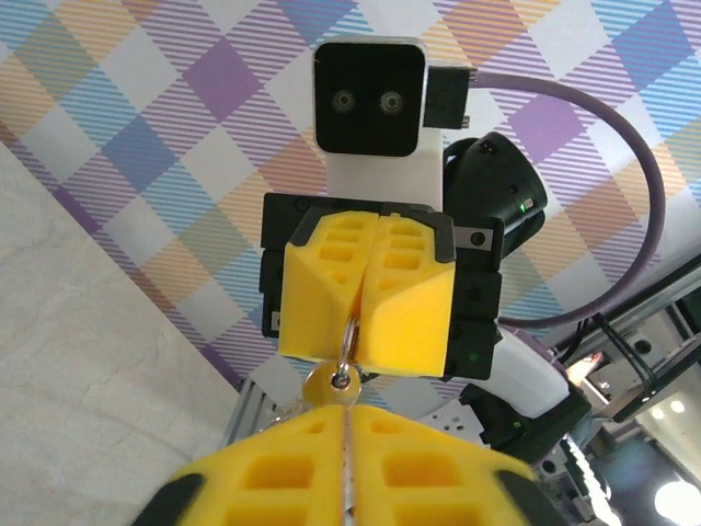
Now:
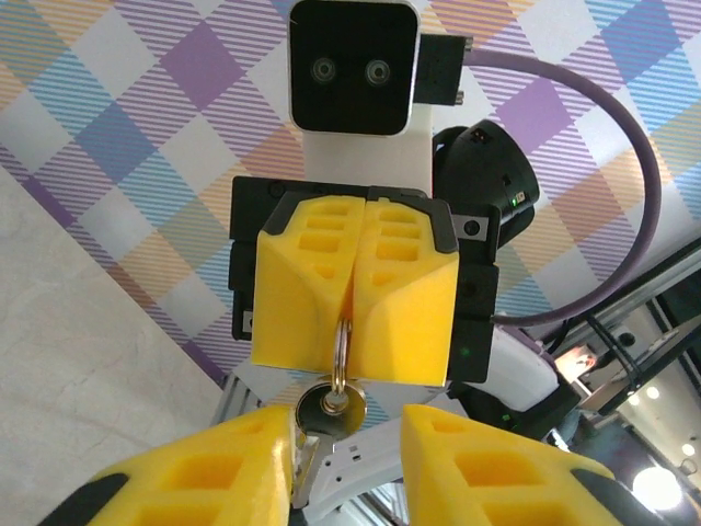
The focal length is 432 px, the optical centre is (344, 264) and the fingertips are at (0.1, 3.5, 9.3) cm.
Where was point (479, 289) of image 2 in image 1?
[484, 295]
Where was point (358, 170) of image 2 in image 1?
[374, 187]
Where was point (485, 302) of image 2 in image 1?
[489, 307]
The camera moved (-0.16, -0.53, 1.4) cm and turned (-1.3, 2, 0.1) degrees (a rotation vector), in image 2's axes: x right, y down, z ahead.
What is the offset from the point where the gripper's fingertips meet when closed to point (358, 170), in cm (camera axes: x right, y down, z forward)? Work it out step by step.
Match in image 1: (374, 187)
Lens distortion: small
Without the rotation = (374, 187) rotated by (1.3, -2, -0.1) degrees = (359, 177)
Parallax in y = 177 - 170 = 7 px, too small to triangulate
Depth by eye ≈ 16.3 cm
Right of the camera = (x - centre x) * depth / focal length = (358 - 344) * 16.3 / 432 = 0.5 cm
Down from the camera = (y - centre y) * depth / focal length = (170 - 264) * 16.3 / 432 = -3.5 cm
From the fingertips = (right, down, depth) - fingertips = (0.5, -3.5, 16.3) - (0.1, 3.5, 9.3) = (0.4, -7.0, 7.0) cm
Would the fingertips close on that exact spot? no
